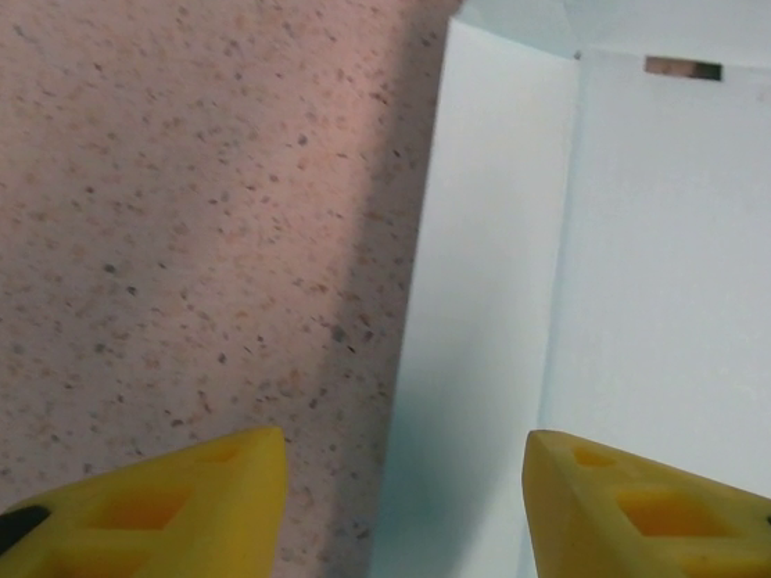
Query: To reach the paper box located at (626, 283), how far do I go left or right, up or down, forward or back?
Result: right by 0.059 m, then up by 0.002 m, then forward by 0.059 m
